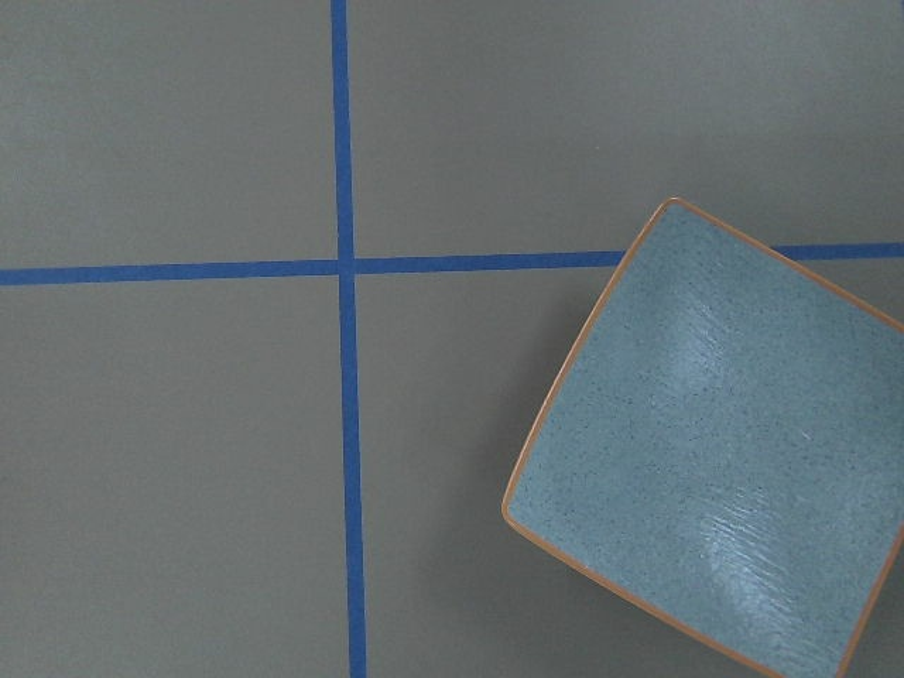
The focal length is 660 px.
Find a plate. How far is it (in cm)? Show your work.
Position in the image: (711, 465)
Edges: (651, 612), (833, 284)
Apparent size = √((833 - 651)² + (612 - 284)²) = 375 px
Real size ≈ 21.2 cm
Distance = focal length · real size / apparent size = 660 · 21.2 / 375 = 37.3 cm
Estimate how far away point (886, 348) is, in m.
0.38
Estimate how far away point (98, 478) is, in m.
0.40
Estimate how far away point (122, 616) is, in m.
0.39
